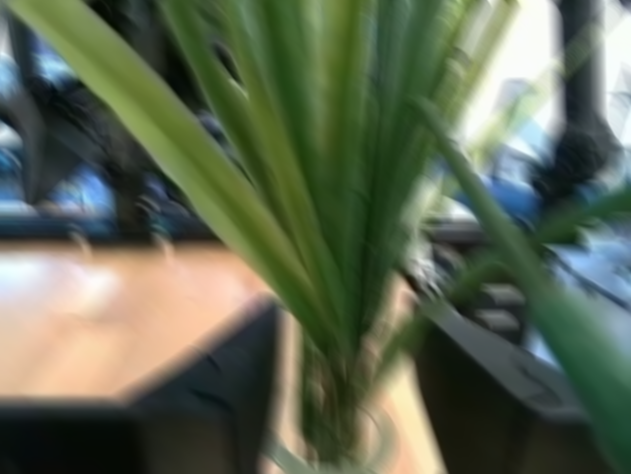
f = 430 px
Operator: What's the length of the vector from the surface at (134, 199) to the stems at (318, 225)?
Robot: I'd say 0.532 m.
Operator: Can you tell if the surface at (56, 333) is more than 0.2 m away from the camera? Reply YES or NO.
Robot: YES
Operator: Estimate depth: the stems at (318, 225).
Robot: Maybe 0.096 m.
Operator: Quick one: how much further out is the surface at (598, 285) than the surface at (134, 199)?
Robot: Close to 1.989 m.
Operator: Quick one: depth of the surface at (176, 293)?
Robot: 0.457 m or so.
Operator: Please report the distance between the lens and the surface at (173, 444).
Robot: About 0.040 m.
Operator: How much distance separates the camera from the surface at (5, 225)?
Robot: Somewhere near 0.582 m.
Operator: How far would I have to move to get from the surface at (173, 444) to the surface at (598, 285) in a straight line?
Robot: It's about 3.030 m.
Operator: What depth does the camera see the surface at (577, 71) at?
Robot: Its depth is about 0.591 m.
